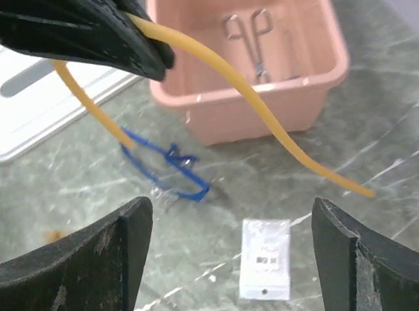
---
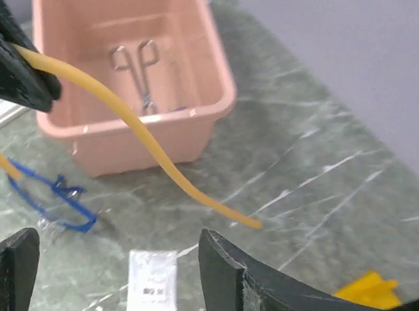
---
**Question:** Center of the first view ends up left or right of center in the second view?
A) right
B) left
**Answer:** B

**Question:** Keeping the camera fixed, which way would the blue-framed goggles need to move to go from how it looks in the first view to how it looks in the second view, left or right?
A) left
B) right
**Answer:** A

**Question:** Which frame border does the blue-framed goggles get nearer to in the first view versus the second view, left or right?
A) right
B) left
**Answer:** A

